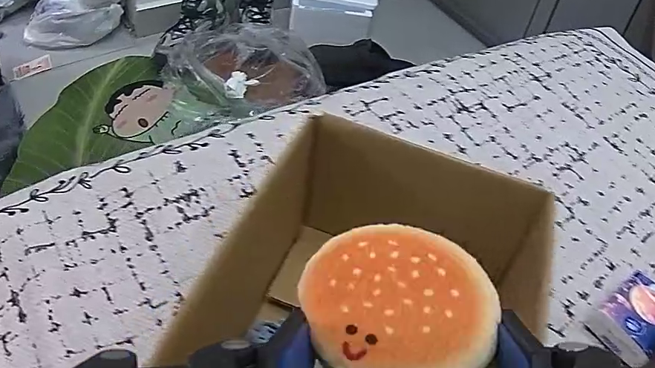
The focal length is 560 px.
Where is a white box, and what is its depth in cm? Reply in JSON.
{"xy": [339, 27], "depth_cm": 127.6}
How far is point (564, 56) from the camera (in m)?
0.616
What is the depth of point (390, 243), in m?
0.141
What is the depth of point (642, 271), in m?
0.417
